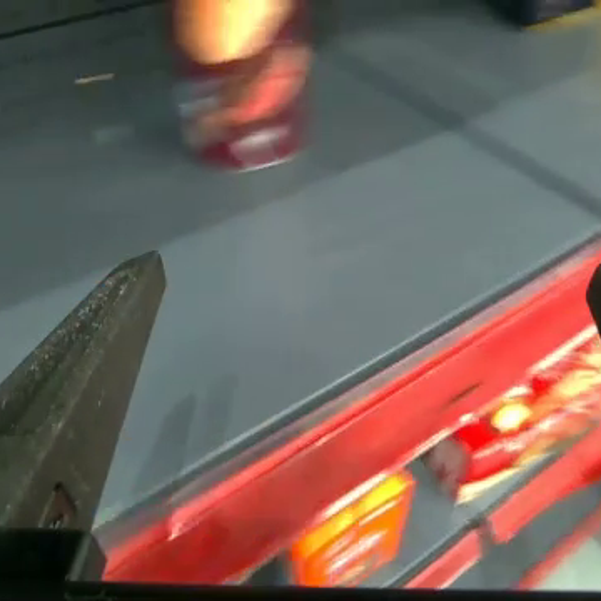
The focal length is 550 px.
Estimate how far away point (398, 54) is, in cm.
42.6
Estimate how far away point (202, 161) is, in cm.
33.1
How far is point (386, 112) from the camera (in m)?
0.366
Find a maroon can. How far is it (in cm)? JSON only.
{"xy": [241, 40], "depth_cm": 27.4}
